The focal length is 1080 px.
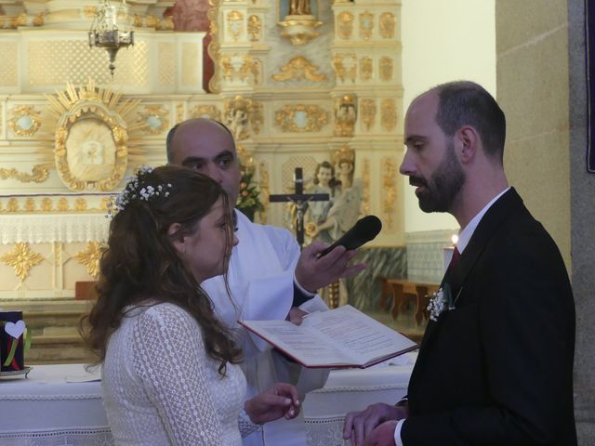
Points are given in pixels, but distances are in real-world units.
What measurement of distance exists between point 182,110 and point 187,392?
12.5 metres

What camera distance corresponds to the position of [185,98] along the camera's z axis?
572 inches

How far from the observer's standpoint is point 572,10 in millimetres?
3646

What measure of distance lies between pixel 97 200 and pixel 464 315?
12096 millimetres

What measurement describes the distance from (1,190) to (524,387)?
1297cm

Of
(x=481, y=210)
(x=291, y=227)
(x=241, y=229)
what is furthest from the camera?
(x=291, y=227)

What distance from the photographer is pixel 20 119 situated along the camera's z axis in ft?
47.4

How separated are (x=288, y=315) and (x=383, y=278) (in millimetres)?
11012

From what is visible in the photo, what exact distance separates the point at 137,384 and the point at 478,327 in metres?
0.75

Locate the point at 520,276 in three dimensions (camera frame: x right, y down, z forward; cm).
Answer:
(47, 11, 228)

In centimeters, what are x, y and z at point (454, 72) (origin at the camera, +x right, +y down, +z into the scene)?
(167, -160, 1153)

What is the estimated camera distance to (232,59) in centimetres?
1455

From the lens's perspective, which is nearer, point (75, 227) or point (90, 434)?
point (90, 434)

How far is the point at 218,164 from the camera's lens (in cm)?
353

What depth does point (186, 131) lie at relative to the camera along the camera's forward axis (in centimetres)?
357

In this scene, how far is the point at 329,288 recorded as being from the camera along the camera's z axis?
41.2 ft

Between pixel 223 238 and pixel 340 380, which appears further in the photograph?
pixel 340 380

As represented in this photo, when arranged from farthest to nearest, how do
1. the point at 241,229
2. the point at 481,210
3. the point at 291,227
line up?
the point at 291,227, the point at 241,229, the point at 481,210

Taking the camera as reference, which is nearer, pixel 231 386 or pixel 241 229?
pixel 231 386

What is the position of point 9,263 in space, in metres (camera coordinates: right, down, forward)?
(-3.74, 0.53, 14.08)

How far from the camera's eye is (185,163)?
3.55 m

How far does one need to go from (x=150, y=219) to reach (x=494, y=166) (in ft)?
2.64

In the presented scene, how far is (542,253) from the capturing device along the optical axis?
7.61 feet
